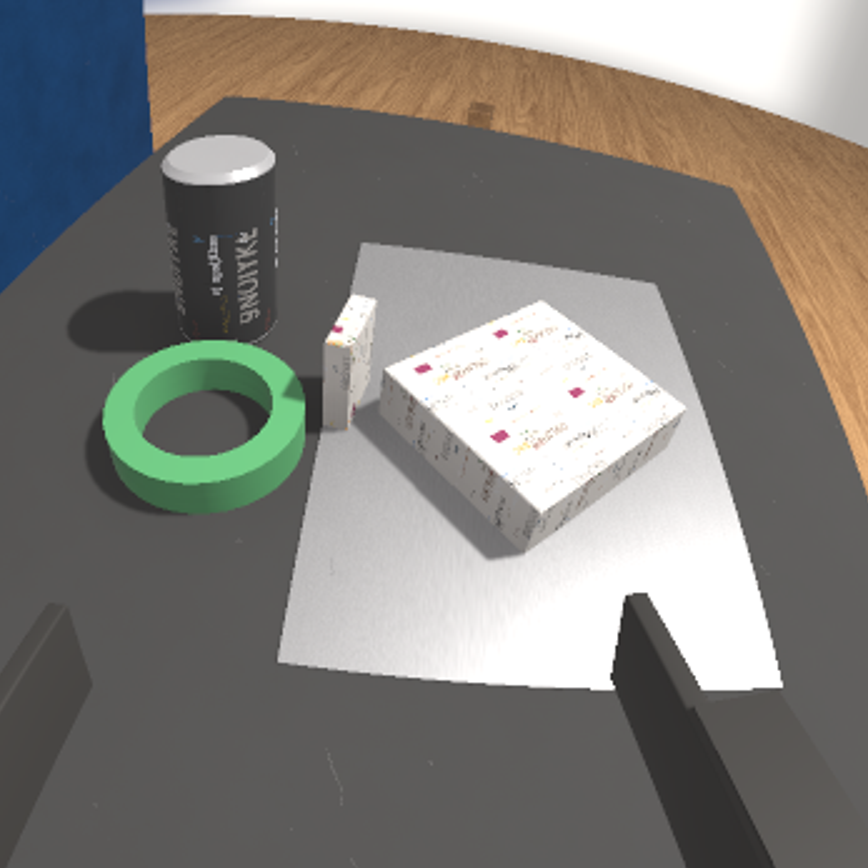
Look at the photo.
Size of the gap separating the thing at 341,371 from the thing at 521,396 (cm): 1.3 cm
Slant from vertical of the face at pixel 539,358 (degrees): 90°
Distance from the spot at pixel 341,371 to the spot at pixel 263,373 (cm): 5.1 cm
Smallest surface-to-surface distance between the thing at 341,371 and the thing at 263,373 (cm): 1.0 cm
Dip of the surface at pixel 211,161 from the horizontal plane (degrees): 1°
